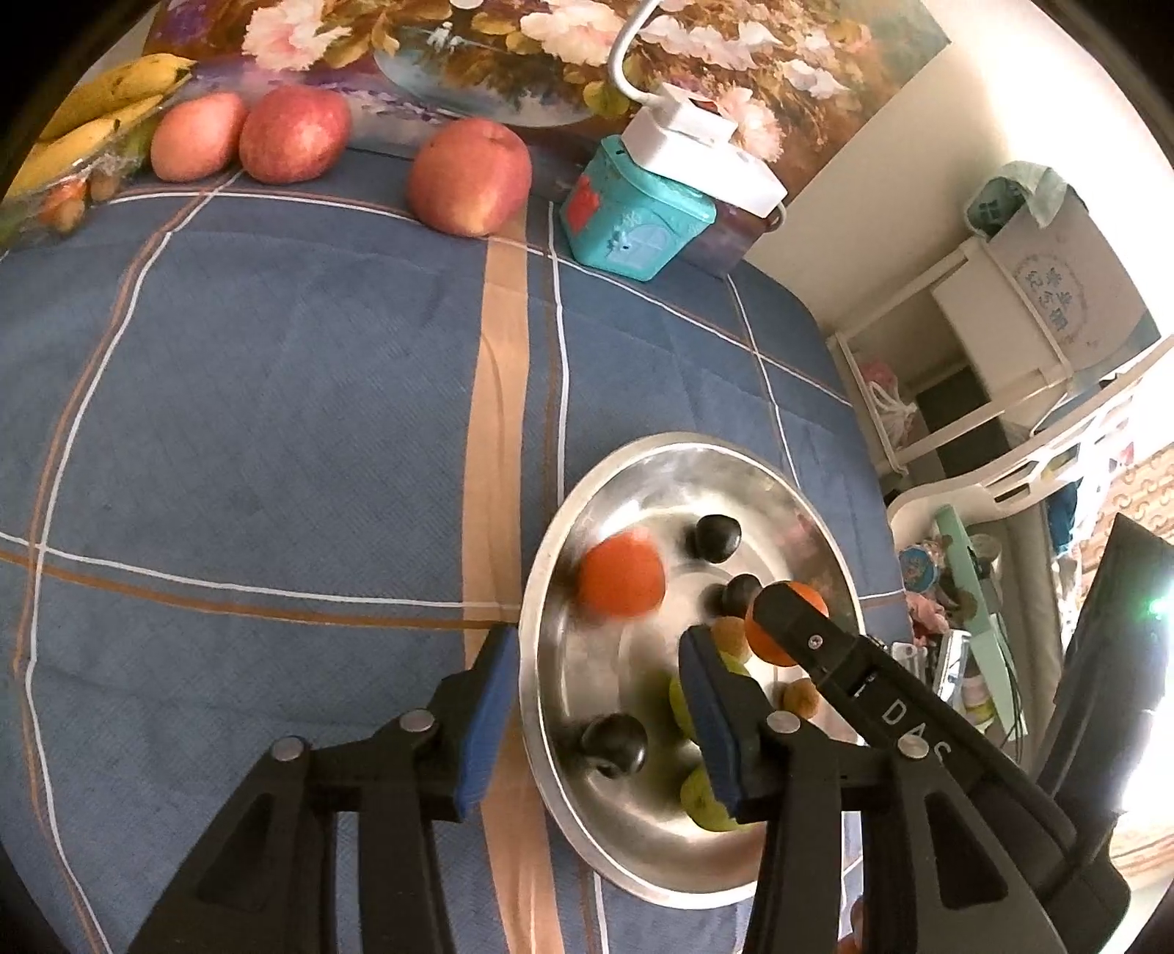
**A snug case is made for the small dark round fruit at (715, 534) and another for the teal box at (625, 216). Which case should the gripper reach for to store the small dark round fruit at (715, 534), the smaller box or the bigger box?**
the smaller box

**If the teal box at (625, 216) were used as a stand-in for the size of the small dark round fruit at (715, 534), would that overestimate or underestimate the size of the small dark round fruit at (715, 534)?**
overestimate

